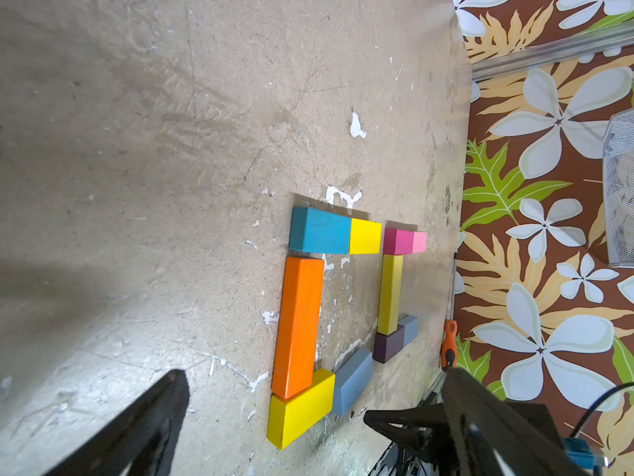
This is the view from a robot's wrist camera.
How much further from the lens than the point at (x=206, y=139) is the orange block @ (x=298, y=325)? Answer in a sentence.
Answer: The difference in camera distance, the orange block @ (x=298, y=325) minus the point at (x=206, y=139), is 0.047 meters.
The teal block @ (x=319, y=230) is how far from the camera? Answer in a sentence.
Answer: The depth of the teal block @ (x=319, y=230) is 0.195 meters.
depth check: the point at (x=288, y=53) vs the point at (x=176, y=101), which is farther
Answer in a sentence.
Answer: Looking at the point at (x=288, y=53) and the point at (x=176, y=101), the one further back is the point at (x=288, y=53).
whats closer to the camera the point at (x=130, y=262) or the yellow block @ (x=300, y=408)
Answer in a sentence.
Answer: Comparing the point at (x=130, y=262) and the yellow block @ (x=300, y=408), the smaller distance from the camera belongs to the point at (x=130, y=262).
Tell me how far into the scene the point at (x=6, y=122) sits, measured from the camera. Answer in a sentence.
Answer: The camera is separated from the point at (x=6, y=122) by 0.086 meters.
How far away does the point at (x=169, y=144) sit from the point where this was shot? Answer in a sentence.
Answer: The distance from the camera to the point at (x=169, y=144) is 0.124 meters.
what is distance between the point at (x=288, y=53) and the point at (x=431, y=344)
Answer in a sentence.
Answer: The segment joining the point at (x=288, y=53) and the point at (x=431, y=344) has a length of 0.549 meters.
How much distance separates the camera from the point at (x=431, y=344)? Answer in a sentence.
Answer: From the lens, the point at (x=431, y=344) is about 0.545 meters away.
